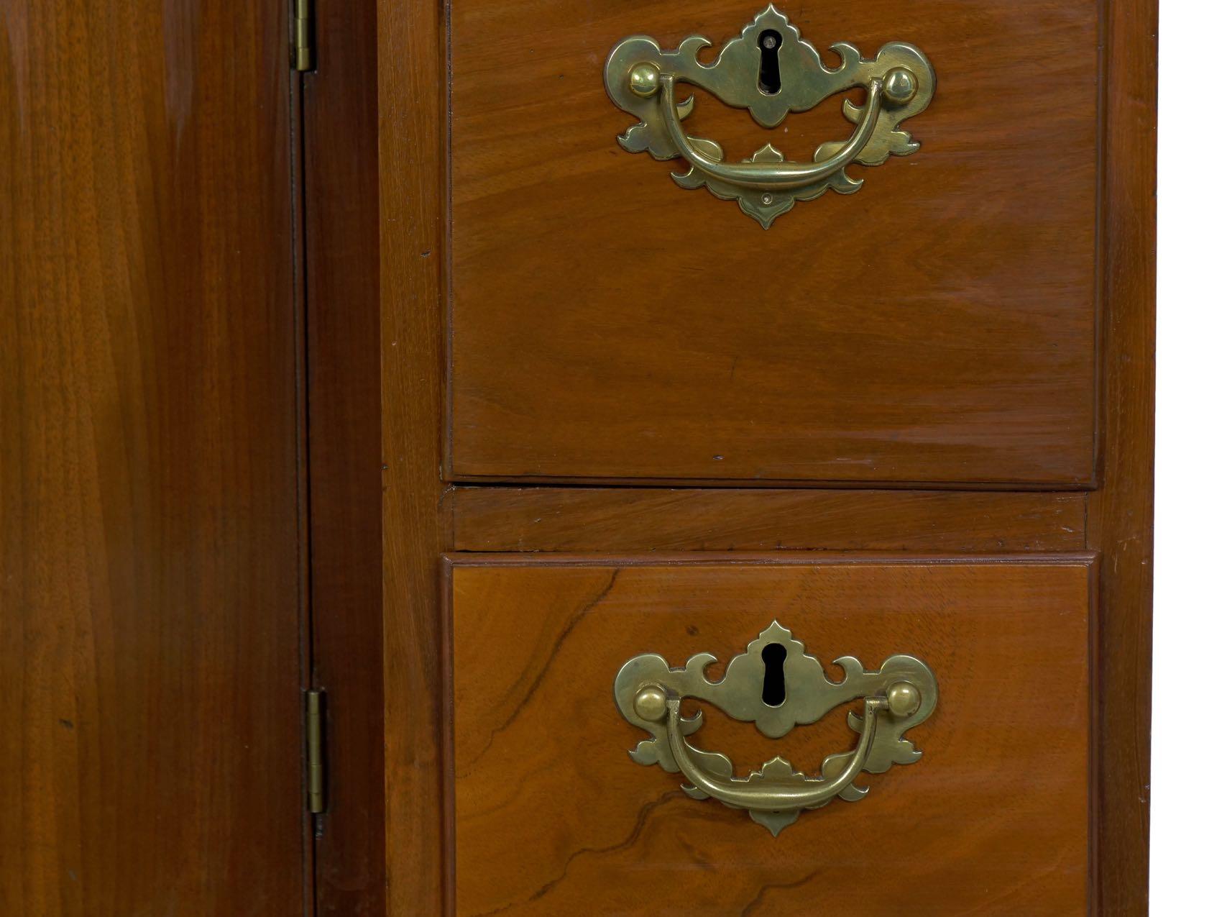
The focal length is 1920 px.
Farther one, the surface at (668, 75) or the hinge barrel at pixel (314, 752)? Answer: hinge barrel at pixel (314, 752)
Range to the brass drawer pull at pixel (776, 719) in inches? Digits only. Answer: 24.3
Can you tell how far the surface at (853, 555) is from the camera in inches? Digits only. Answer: 24.4
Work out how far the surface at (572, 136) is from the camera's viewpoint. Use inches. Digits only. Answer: 24.0
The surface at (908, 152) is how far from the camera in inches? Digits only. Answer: 24.0
